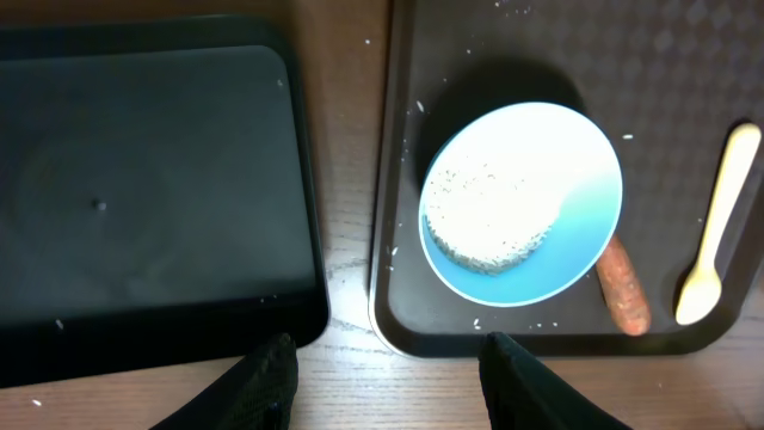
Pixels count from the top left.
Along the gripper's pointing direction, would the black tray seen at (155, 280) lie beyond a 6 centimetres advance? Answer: yes
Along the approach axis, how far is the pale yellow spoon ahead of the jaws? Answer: About 18.0 centimetres along the axis.
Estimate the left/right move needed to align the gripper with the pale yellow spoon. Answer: 25.4 centimetres to the right.
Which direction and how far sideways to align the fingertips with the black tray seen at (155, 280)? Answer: Close to 15.1 centimetres to the left.
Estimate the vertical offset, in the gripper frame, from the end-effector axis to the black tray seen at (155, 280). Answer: It's 7.8 centimetres down.
